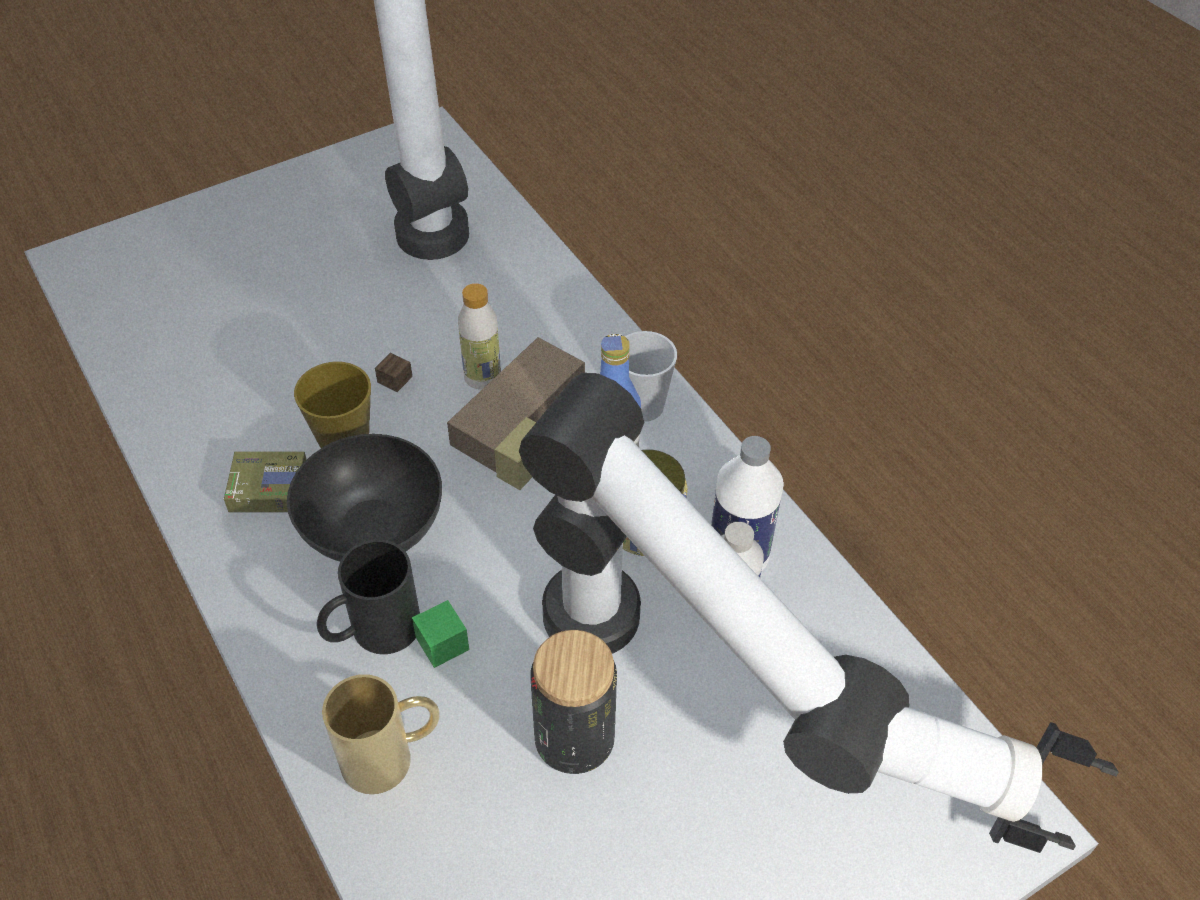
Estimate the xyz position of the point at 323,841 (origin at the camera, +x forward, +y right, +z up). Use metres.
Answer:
(1.223, -0.267, -0.378)

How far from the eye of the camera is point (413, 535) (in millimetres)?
1377

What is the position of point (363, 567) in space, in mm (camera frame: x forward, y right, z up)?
(1342, -250, -124)

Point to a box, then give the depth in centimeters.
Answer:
[261, 480], 146.7 centimeters

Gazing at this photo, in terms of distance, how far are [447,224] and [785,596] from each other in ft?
2.334

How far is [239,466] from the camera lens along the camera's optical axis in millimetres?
1480

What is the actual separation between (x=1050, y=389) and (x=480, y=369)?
1481 millimetres

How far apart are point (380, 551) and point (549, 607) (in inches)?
7.41

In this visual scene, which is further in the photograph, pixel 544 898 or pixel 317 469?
pixel 317 469

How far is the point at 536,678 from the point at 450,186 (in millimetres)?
775

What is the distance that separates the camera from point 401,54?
152.8cm

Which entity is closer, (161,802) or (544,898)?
(544,898)

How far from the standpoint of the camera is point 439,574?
141.9cm

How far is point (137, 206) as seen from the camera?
293.1 centimetres

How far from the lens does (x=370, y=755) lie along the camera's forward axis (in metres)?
1.190

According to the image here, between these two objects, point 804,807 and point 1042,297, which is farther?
point 1042,297

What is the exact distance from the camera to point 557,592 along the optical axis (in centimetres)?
136.4

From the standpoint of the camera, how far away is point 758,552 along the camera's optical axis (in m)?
1.321
